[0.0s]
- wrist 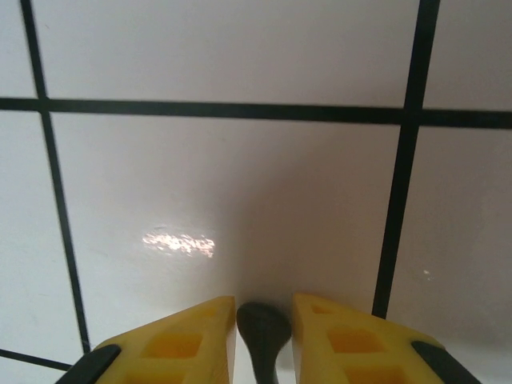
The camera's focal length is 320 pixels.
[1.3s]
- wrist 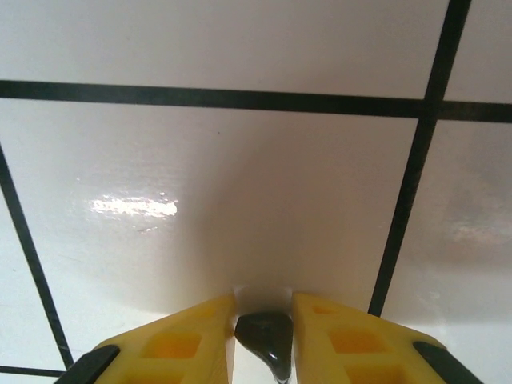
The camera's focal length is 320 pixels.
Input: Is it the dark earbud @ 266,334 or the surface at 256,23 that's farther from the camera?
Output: The dark earbud @ 266,334
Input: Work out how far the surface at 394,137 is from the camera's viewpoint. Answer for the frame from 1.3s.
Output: About 0.07 metres
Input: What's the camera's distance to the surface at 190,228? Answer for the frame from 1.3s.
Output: About 0.08 metres
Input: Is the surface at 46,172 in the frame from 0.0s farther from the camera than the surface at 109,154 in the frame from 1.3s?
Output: Yes
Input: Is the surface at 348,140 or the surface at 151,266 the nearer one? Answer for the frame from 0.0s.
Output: The surface at 348,140
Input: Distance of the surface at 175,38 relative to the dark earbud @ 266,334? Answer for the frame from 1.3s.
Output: About 0.08 metres
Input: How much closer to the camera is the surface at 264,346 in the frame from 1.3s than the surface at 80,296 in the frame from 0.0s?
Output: 0.02 metres
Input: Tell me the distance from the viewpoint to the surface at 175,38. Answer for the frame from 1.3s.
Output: About 0.06 metres
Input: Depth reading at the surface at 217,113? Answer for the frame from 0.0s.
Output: About 0.08 metres
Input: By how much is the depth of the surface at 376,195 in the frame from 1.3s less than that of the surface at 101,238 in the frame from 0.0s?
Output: 0.03 metres
